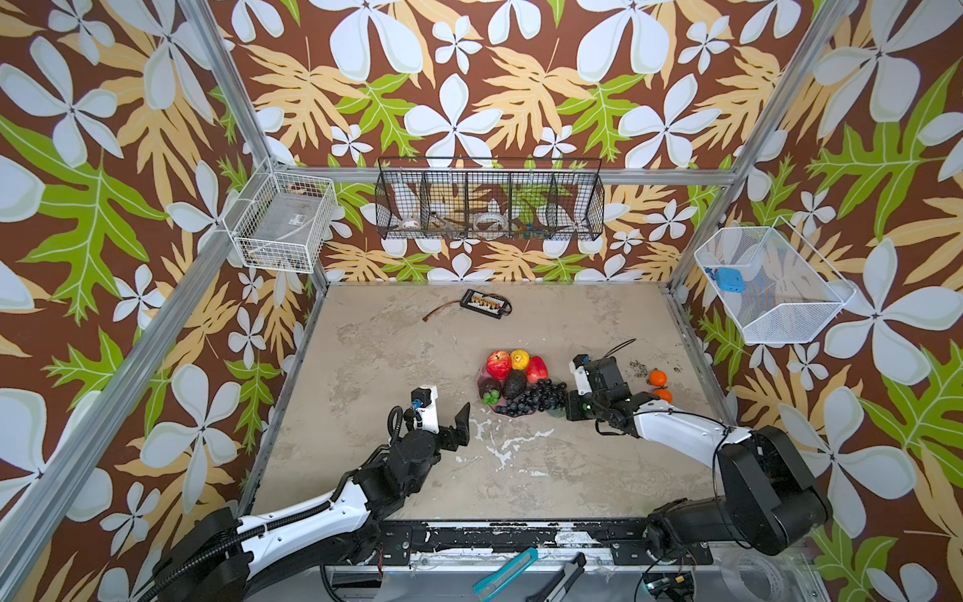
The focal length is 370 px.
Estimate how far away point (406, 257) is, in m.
1.18
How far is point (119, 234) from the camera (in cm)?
54.6
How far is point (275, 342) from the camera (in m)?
0.99
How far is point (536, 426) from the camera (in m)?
0.92
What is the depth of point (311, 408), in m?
0.96
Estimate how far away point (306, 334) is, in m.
1.15
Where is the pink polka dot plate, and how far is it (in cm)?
(491, 406), 92.6 cm
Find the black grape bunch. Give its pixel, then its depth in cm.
(522, 405), 90.4 cm
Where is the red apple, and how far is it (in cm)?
(498, 364), 94.3 cm
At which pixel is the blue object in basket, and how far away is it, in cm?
(731, 279), 87.3 cm
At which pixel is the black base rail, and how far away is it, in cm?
(390, 543), 75.5 cm
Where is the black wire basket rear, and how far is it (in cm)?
(469, 199), 98.5 cm
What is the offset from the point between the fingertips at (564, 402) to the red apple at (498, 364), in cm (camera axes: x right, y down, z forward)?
-16.3, -9.2, 1.9
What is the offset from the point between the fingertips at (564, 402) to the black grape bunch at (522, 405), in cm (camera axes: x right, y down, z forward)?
-10.6, 0.2, -2.1
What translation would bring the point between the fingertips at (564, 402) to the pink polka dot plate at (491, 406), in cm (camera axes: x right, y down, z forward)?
-18.3, 1.0, 0.1
